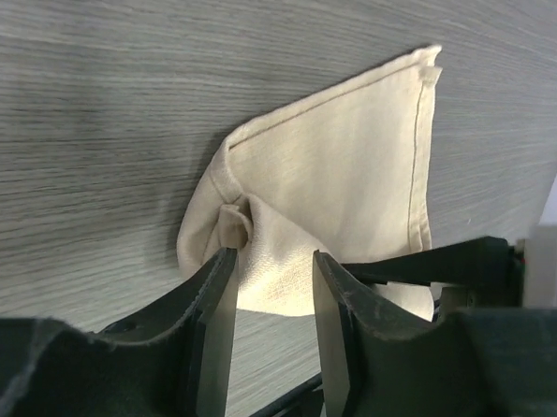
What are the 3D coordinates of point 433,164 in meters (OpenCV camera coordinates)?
(0.136, -0.039, 0.320)

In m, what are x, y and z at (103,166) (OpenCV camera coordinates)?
(-0.068, -0.016, 0.142)

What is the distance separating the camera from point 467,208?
408 millimetres

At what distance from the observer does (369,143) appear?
248 millimetres

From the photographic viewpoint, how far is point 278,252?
0.183m

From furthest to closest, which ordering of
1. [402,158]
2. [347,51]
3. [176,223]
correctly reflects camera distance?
[402,158] → [347,51] → [176,223]

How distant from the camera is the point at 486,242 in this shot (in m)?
0.161

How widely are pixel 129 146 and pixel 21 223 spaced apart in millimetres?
47

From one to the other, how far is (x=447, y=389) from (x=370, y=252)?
0.254 m

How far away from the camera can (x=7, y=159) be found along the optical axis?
12.2cm

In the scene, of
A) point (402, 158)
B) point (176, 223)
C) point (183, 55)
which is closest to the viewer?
point (183, 55)

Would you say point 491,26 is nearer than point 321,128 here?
No

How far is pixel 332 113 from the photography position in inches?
8.51

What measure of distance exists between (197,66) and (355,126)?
114 mm

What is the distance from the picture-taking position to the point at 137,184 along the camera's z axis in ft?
0.503

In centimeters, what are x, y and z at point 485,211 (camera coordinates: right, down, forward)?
(25.8, 0.4, 45.2)

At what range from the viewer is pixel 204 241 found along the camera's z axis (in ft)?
0.578

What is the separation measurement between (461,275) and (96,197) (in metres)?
0.163

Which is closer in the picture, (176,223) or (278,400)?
(176,223)

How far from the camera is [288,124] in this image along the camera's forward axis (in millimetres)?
197

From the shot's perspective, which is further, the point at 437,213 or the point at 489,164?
the point at 489,164

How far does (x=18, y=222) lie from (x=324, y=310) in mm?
110

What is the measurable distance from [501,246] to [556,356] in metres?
0.147
